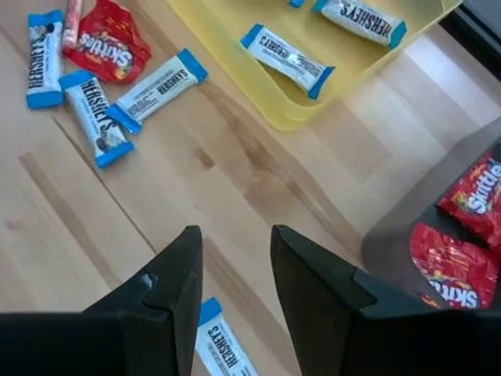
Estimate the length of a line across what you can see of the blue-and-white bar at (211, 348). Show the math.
True size: about 2.9 cm
Edge pixels: (199, 355), (234, 336)
Size in the image = sqrt((234 - 199)^2 + (355 - 336)^2) = 40 px
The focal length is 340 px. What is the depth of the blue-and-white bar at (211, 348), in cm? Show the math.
Distance = focal length * true size / size in the image = 340 * 2.9 / 40 = 24.6 cm
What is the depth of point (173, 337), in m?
0.061
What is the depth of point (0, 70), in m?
0.309
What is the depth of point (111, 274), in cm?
27.2
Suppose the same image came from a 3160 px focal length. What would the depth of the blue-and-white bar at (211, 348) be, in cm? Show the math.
Distance = focal length * true size / size in the image = 3160 * 2.9 / 40 = 229.1 cm
